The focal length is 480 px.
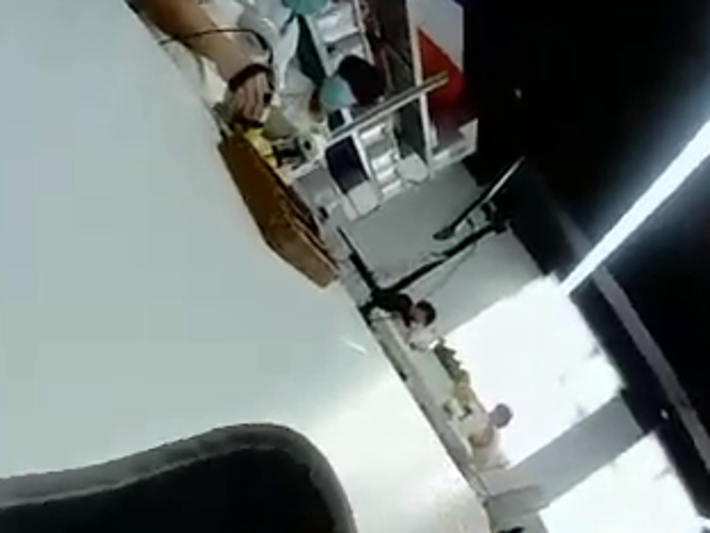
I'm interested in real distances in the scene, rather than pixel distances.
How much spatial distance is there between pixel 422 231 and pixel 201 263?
5.319 meters

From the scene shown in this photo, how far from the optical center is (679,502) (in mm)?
4474

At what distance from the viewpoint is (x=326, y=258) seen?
39.97 inches

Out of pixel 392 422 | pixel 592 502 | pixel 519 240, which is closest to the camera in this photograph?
pixel 392 422

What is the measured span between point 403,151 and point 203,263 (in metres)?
4.742

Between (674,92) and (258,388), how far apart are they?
3179mm

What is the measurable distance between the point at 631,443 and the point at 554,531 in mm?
1510

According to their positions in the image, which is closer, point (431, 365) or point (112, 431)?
point (112, 431)

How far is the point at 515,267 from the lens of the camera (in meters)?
5.944

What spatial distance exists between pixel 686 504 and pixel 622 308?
2814 mm

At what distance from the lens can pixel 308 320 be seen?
760 millimetres

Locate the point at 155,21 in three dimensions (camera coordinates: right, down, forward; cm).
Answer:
(-50.8, -60.5, 100.0)

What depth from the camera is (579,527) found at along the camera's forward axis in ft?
15.401

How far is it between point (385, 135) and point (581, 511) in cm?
481.3

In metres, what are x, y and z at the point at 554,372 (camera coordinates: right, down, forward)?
(2.427, 1.272, 5.431)

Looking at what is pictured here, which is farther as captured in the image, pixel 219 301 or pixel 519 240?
pixel 519 240

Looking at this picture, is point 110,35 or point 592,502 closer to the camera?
point 110,35

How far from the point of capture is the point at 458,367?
3.869 meters

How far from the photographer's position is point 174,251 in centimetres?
38.6

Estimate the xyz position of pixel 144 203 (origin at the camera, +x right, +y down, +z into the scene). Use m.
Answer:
(-0.180, -0.057, 0.381)

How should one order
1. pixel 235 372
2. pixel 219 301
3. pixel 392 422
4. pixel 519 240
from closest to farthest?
1. pixel 235 372
2. pixel 219 301
3. pixel 392 422
4. pixel 519 240

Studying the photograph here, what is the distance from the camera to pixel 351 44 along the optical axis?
10.112ft

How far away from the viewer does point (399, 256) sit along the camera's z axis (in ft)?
18.293
